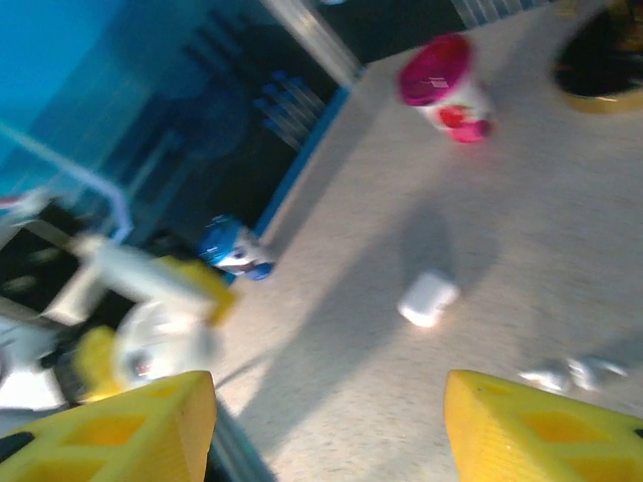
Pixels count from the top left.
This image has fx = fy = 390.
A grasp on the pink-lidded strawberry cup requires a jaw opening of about 7.9 cm.
